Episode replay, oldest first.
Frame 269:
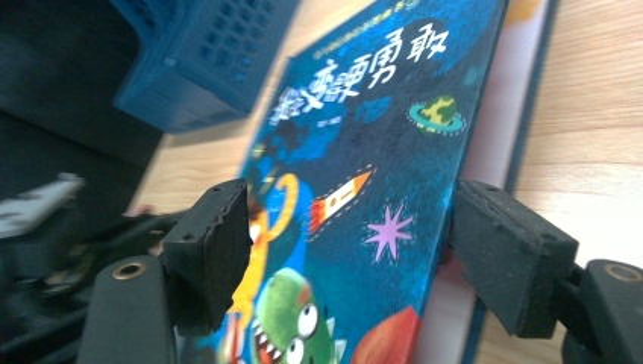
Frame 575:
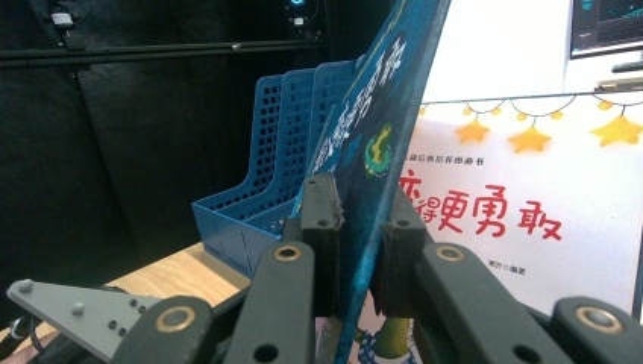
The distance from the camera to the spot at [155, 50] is 114.0 cm.
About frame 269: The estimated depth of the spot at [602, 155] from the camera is 11.1 cm.
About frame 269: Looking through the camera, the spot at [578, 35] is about 13.2 cm away.
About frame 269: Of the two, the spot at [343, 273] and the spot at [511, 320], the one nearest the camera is the spot at [511, 320].
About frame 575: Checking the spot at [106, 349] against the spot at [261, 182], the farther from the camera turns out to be the spot at [261, 182].
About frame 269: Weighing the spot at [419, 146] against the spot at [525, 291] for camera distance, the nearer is the spot at [525, 291].
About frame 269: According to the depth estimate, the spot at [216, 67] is 31.8 cm from the camera.
